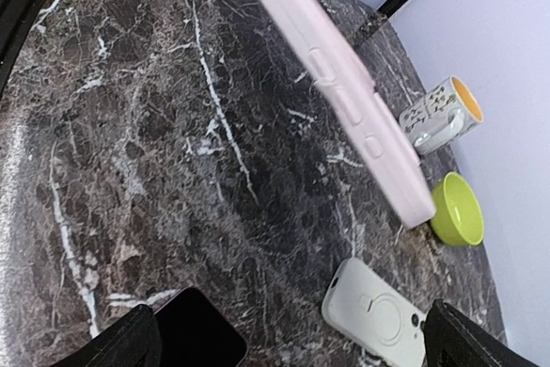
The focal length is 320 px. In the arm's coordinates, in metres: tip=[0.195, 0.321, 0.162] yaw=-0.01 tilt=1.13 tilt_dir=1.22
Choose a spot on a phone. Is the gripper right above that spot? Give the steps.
Phone: at (362, 306)
Where the gripper would land: (174, 332)
Offset right in the picture ≈ 0.174 m
Offset up in the picture ≈ 0.033 m
Picture right, in the arm's axes = (cos(yaw), sin(yaw)) = (cos(-0.01), sin(-0.01)) = (1.000, -0.010)
Picture up, in the arm's axes = (-sin(yaw), cos(yaw)) = (0.010, 1.000)
Move = offset right * picture right + offset up * picture up = 0.174 * (1.000, -0.010) + 0.033 * (0.010, 1.000) = (0.174, 0.031) m
Target = tip + move = (0.195, 0.321) + (0.174, 0.031) = (0.369, 0.352) m
Distance to move = sqrt(0.174^2 + 0.031^2) = 0.177 m
Lined up (within 0.02 m)? 0.177 >= 0.02, so no
